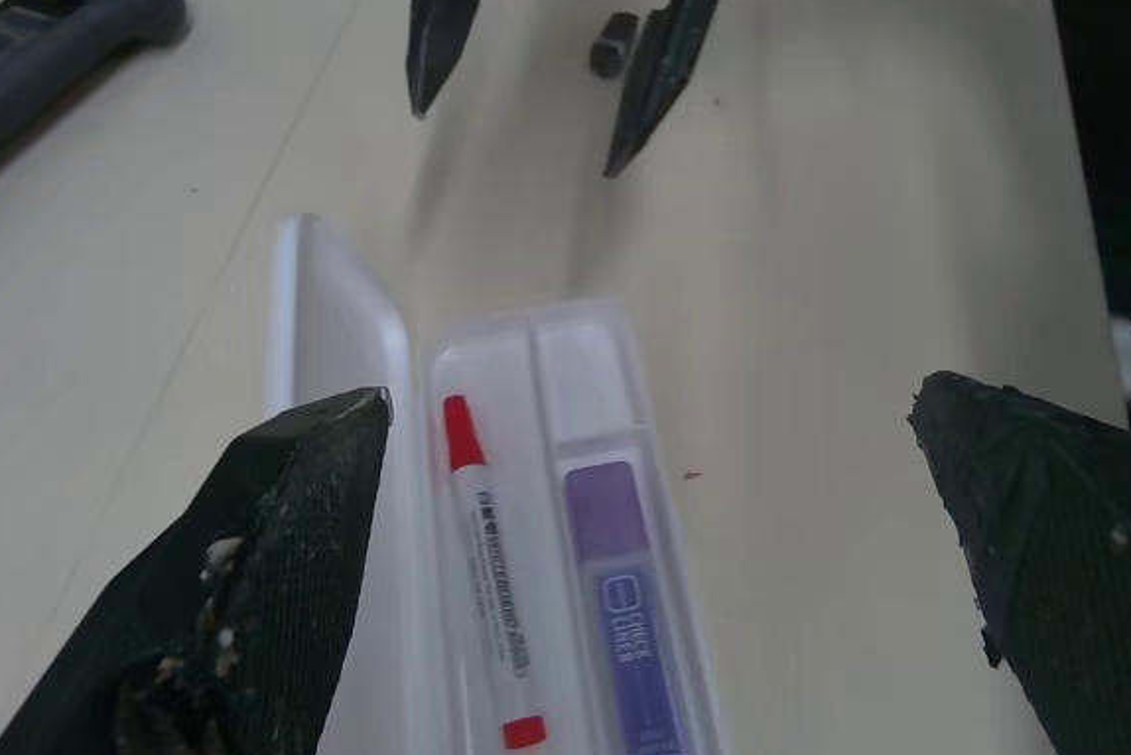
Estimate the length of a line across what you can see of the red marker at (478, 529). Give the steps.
Real span ≈ 12.8 cm
Edge pixels: (449, 399), (526, 745)
Span in the image = sqrt((526 - 449)^2 + (745 - 399)^2) = 354 px
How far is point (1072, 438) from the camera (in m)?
0.08
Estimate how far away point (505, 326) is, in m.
0.33
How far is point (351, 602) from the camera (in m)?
0.09
